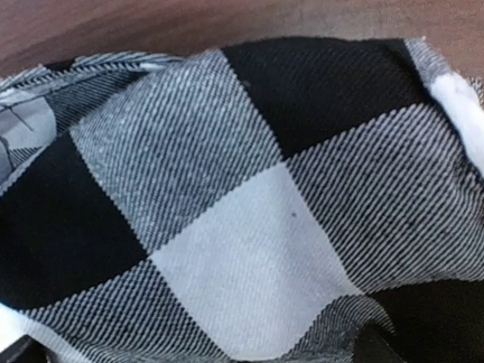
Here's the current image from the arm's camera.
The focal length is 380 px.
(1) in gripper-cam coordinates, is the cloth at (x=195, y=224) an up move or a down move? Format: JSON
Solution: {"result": "up"}
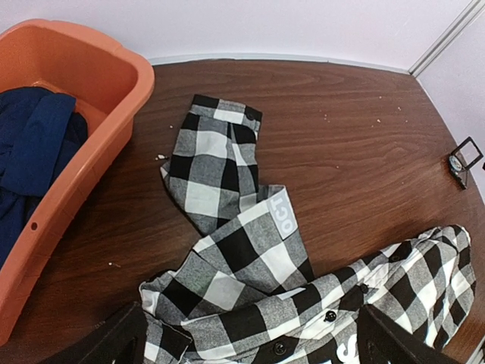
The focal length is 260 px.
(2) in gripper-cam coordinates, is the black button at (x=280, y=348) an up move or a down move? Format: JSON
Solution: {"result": "down"}
